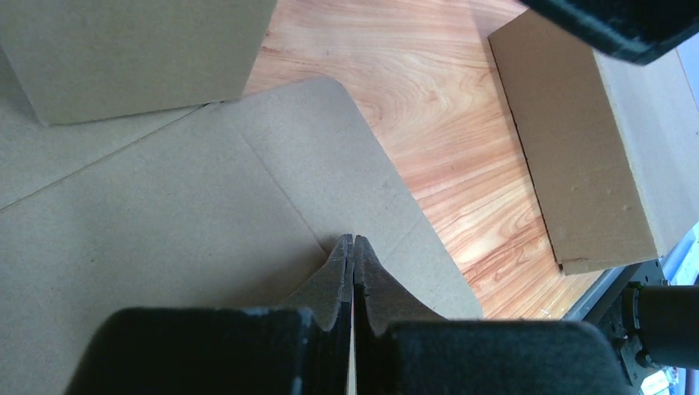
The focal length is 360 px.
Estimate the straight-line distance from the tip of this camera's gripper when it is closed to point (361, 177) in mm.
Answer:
35

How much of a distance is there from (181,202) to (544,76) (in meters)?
0.24

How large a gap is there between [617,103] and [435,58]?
4.60 inches

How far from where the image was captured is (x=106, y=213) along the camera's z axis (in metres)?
0.11

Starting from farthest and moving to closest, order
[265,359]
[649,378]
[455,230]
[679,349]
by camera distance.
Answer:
1. [649,378]
2. [679,349]
3. [455,230]
4. [265,359]

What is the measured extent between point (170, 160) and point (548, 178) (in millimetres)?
242

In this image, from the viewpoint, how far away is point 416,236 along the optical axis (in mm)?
182

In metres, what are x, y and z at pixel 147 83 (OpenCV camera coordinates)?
(-0.062, -0.035, 0.105)

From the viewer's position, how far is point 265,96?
148mm

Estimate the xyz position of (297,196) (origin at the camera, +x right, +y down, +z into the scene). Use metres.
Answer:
(-0.024, -0.002, 0.147)

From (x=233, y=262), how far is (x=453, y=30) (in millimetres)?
215

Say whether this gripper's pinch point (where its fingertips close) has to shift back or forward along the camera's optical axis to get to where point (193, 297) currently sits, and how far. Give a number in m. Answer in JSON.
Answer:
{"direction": "back", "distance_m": 0.033}

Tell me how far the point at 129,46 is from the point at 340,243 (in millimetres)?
88

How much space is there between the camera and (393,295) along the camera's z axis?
86 mm

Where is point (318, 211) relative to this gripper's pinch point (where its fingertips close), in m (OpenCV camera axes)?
(-0.014, -0.013, 0.002)

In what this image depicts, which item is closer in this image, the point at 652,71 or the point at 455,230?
the point at 455,230

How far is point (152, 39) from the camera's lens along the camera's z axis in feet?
0.30

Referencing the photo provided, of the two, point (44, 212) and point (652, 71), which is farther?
point (652, 71)

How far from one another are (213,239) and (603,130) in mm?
235

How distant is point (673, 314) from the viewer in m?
0.27

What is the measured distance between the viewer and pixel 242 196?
5.25 inches

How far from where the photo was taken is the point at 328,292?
3.43 inches

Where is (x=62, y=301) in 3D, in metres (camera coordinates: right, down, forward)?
(-0.082, 0.028, 0.098)

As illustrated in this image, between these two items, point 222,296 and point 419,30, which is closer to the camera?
point 222,296

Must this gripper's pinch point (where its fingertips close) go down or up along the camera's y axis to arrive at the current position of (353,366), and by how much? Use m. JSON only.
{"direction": "down", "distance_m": 0.020}

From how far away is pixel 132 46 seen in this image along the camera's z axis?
9.0 cm

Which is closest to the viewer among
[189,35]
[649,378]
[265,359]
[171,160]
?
[265,359]
